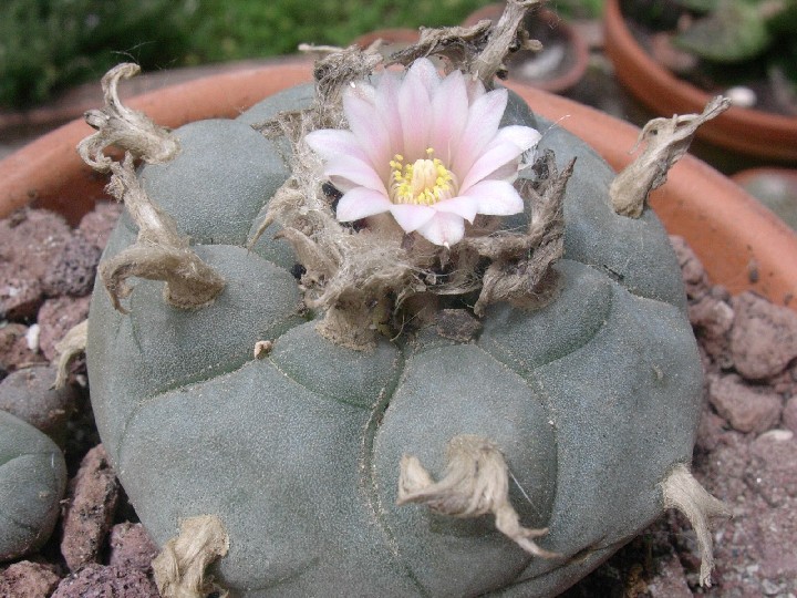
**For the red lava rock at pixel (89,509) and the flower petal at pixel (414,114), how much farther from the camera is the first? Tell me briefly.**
Something like 2.3 centimetres.

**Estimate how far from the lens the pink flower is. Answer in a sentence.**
The camera is 14.0 centimetres from the pink flower.

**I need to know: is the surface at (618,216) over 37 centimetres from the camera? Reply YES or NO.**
NO.

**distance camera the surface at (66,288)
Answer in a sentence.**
The surface at (66,288) sits about 18.6 centimetres away.

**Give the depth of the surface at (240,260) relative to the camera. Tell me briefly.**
13.9 centimetres.

